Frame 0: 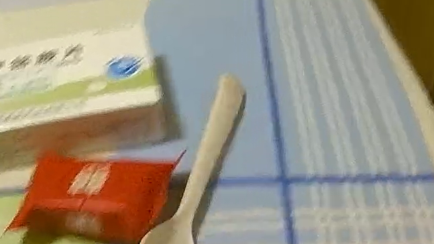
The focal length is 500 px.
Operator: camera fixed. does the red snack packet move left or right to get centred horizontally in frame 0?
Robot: right
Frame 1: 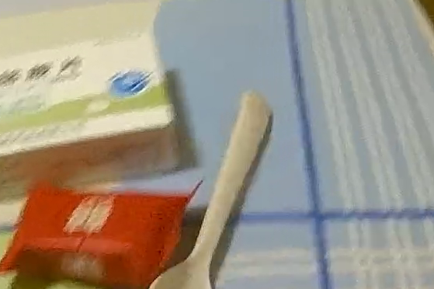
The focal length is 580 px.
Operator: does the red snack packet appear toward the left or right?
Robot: left
